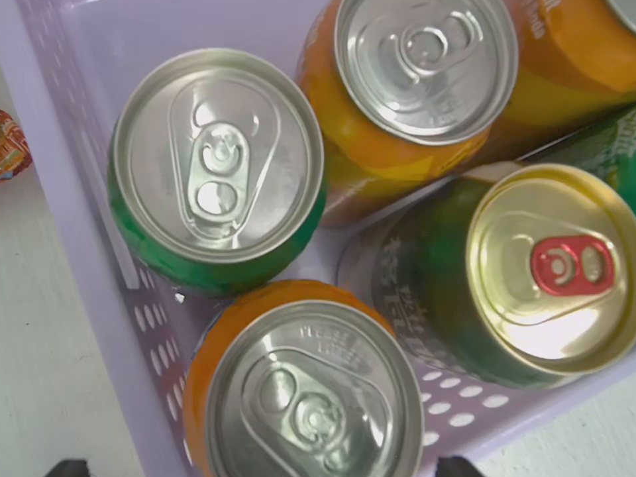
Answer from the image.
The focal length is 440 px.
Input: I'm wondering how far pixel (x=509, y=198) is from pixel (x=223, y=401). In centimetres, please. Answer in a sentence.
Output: The vector from pixel (x=223, y=401) to pixel (x=509, y=198) has a length of 10.0 centimetres.
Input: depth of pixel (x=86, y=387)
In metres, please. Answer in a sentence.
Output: Along the camera's viewing axis, pixel (x=86, y=387) is 0.201 metres out.
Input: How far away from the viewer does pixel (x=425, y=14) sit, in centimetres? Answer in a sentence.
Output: From the lens, pixel (x=425, y=14) is about 14.2 centimetres away.
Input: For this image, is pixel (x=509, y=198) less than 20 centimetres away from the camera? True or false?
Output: true
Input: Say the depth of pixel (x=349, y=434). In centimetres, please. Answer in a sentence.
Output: Pixel (x=349, y=434) is at a depth of 11.5 centimetres.
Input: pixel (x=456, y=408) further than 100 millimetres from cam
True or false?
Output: true
